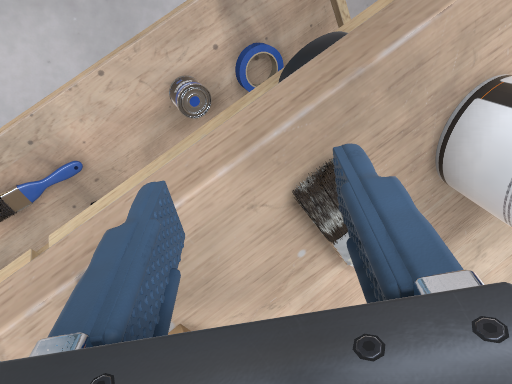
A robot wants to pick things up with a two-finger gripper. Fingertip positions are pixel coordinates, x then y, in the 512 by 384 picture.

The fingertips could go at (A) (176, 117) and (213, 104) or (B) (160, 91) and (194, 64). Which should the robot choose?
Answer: A

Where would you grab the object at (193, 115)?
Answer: [[176, 112], [205, 82]]

